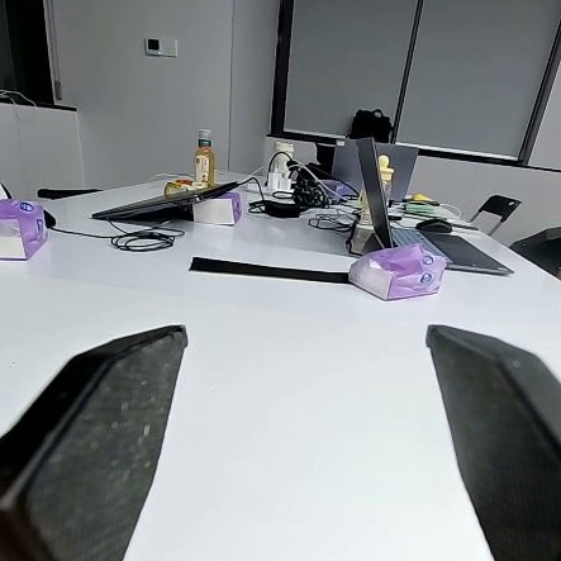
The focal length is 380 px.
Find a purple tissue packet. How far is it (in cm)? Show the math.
Pixel: (397, 272)
Endpoints: (350, 279), (445, 266)
Size in the image = √((445 - 350)² + (279 - 266)²) = 96 px
Actual size ≈ 15.4 cm
Depth = focal length × actual size / size in the image = 380 × 15.4 / 96 = 61.0 cm
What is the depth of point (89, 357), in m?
0.072
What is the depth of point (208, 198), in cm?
83.8
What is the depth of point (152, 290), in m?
0.508
